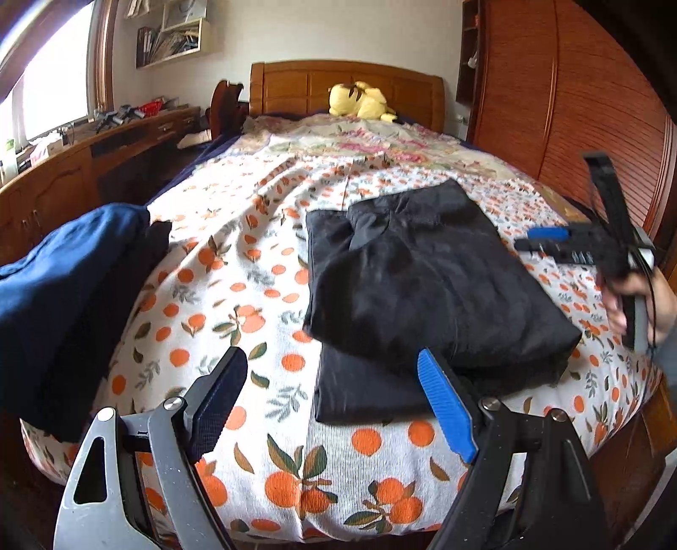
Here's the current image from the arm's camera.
<question>What's the as-the-crow-flies distance from the spot at 278,164 to the spot at 281,301? Use meters. Answer in JSON.</question>
<answer>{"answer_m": 0.538}</answer>
<question>Which is the more distant of the spot at 307,505 and the spot at 419,80? Answer in JSON.</question>
<answer>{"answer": "spot at 419,80"}</answer>
<question>Is the distance from the camera to the spot at 470,348 smaller than the distance from the camera to the spot at 281,301? Answer in JSON.</question>
<answer>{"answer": true}</answer>
